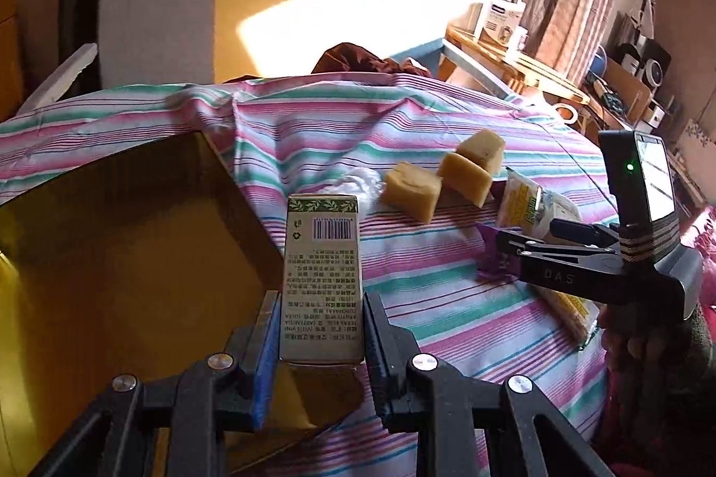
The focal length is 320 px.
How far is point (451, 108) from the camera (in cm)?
53.6
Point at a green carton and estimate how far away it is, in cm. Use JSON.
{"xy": [322, 276], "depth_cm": 11.4}
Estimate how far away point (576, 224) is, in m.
0.236
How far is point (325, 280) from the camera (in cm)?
11.3
